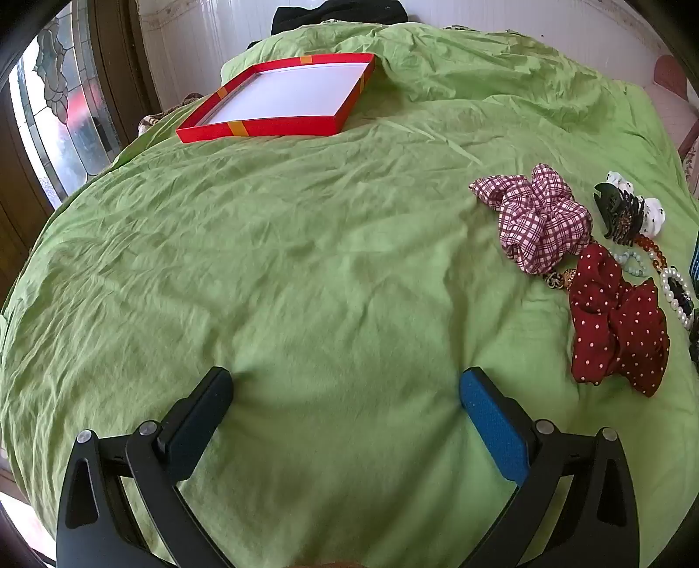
What's the distance to the spot at pixel (164, 265) from the camera position? Give it in millimetres. Return JSON.
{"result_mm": 140}
Give a pixel on a shallow red box, and its distance along the optical axis in millimetres. Return JSON.
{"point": [279, 98], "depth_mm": 323}
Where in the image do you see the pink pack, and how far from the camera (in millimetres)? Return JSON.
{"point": null, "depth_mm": null}
Depth reading at the checked scrunchie? Give it in millimetres. Return JSON.
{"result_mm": 108}
Find the real distance, not the image one, between the spot at pixel (158, 128) and the spot at pixel (147, 153). Give it in millimetres. Return JSON.
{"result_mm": 94}
Point to the green sheet, then give the depth in millimetres. Return JSON.
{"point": [305, 261], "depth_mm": 132}
